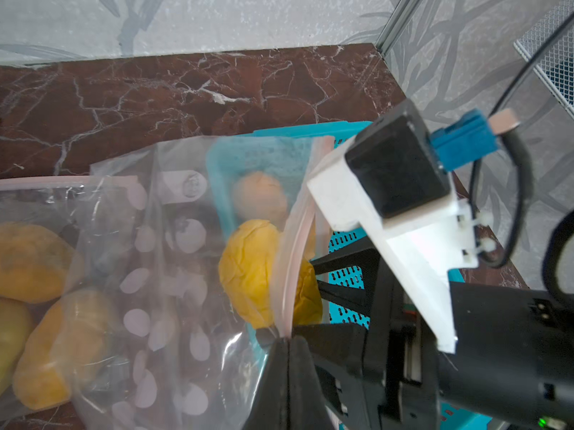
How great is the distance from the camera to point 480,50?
488 mm

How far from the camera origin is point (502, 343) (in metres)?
0.102

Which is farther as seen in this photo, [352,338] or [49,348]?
[49,348]

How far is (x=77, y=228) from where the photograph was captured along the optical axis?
29.3 centimetres

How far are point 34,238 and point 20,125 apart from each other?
185 mm

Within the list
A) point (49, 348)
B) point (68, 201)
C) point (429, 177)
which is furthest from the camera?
point (68, 201)

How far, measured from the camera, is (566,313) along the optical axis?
4.00 inches

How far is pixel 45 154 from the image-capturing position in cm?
31.4

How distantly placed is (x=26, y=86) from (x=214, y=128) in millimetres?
253

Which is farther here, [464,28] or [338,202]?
[464,28]

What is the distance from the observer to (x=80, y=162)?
0.322 metres

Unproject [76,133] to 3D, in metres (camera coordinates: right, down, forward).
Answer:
(-0.289, -0.106, 0.334)

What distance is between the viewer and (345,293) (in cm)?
18.9

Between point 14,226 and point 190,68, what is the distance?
32.9 centimetres

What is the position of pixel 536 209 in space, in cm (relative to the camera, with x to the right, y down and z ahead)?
(50.4, -1.1, 48.0)

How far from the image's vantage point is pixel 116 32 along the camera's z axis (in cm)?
38.9

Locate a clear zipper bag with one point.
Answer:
(177, 267)
